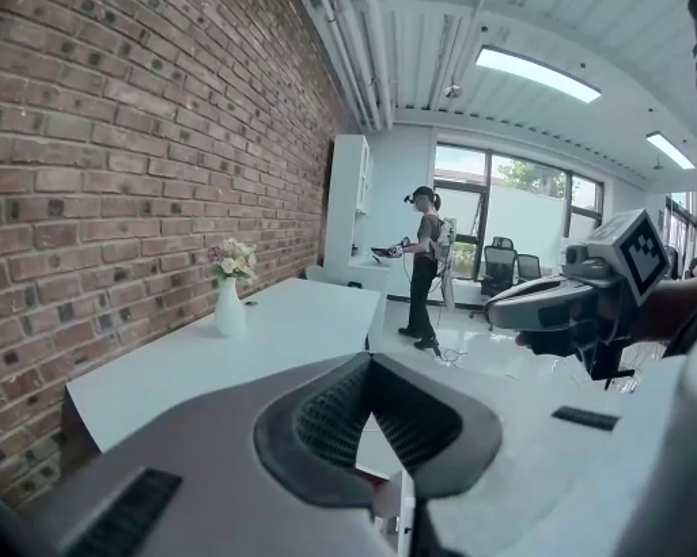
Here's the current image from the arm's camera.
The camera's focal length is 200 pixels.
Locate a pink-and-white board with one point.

not in this picture

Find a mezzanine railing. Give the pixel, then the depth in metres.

not in frame

As seen in the photo, which lies farther from the camera: the table near column 266, row 347 or the spot at column 328, row 75?

spot at column 328, row 75

Is the spot at column 326, row 287 farther from the camera than the spot at column 512, row 208? True or false?

false

For this image, determine the depth of the spot at column 526, row 209. Answer in metres.

2.45

